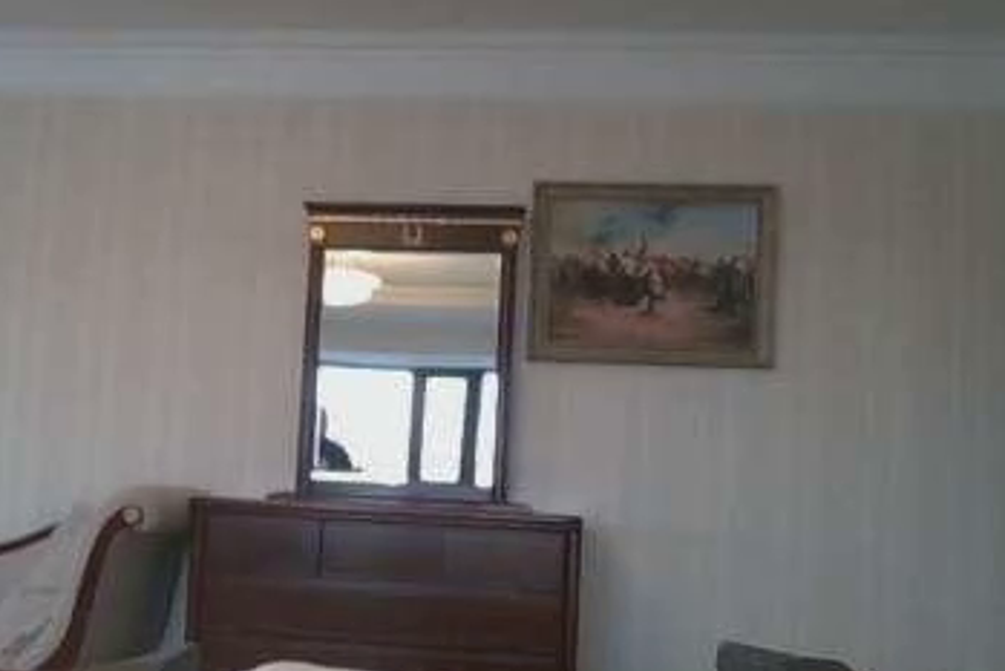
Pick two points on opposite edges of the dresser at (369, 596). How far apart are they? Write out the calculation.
Actual size ≈ 113.3 cm
Edges: (191, 596), (577, 596)
Apparent size = 577 - 191 = 386 px
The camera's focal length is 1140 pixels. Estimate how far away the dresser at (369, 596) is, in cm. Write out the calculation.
Distance = focal length · actual size / apparent size = 1140 · 113.3 / 386 = 334.6 cm
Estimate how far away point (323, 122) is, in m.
3.914
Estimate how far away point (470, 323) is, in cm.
377.4
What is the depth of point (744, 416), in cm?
368.5
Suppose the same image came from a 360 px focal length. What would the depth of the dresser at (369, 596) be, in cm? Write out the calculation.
Distance = focal length · actual size / apparent size = 360 · 113.3 / 386 = 105.7 cm
